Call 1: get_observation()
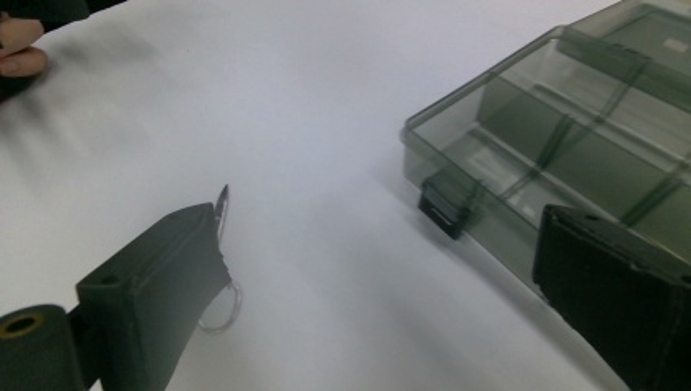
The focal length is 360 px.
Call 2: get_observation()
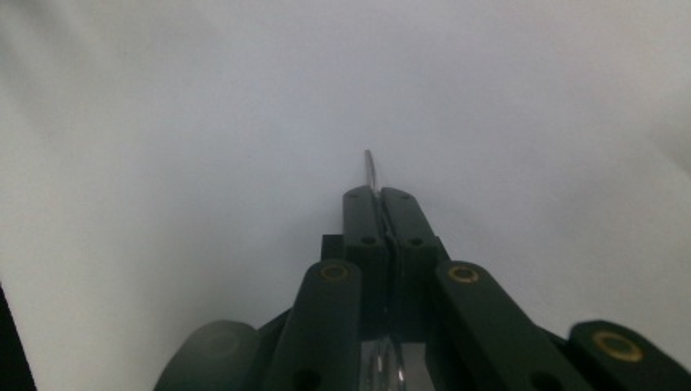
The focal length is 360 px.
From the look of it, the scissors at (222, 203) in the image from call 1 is 208 mm from the camera.
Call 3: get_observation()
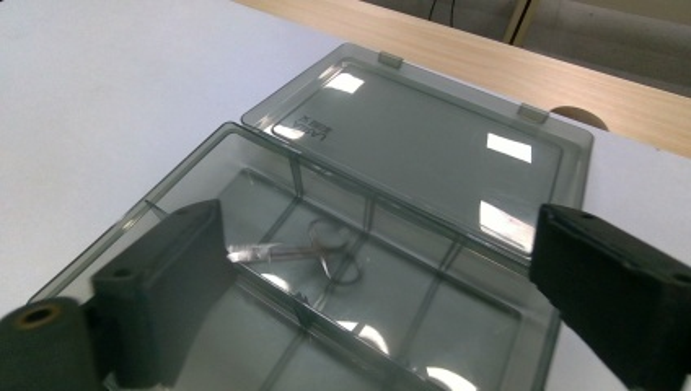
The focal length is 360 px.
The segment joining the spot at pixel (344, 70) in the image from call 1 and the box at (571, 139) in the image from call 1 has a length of 160 mm.
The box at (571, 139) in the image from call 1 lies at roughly 174 mm from the camera.
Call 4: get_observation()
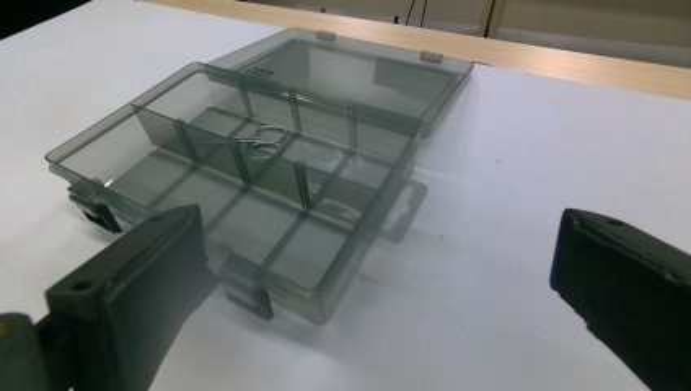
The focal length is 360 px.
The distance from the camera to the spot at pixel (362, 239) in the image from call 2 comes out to 79 mm.
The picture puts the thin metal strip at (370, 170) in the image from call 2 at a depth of 121 mm.
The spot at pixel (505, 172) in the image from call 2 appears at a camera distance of 116 mm.
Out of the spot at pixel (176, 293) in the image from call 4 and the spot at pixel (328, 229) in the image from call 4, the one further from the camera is the spot at pixel (328, 229) in the image from call 4.
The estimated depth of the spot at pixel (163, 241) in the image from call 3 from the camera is 70 mm.
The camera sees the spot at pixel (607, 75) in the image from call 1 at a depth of 207 mm.
